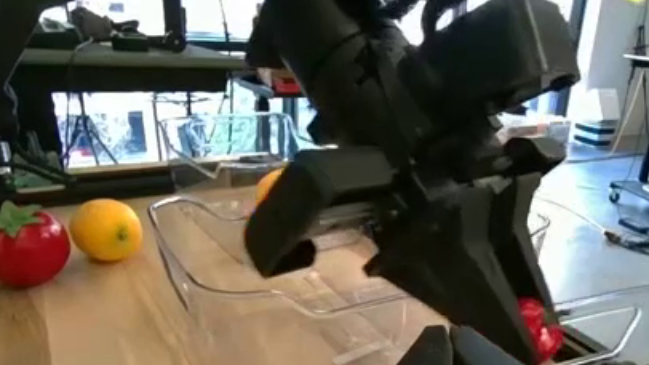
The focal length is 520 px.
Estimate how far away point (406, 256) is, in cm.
21.6
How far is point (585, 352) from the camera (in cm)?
38.5
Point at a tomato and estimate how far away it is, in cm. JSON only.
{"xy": [21, 239], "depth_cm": 42.3}
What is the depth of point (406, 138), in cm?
21.4
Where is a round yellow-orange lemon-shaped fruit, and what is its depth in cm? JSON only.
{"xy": [106, 232], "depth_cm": 48.1}
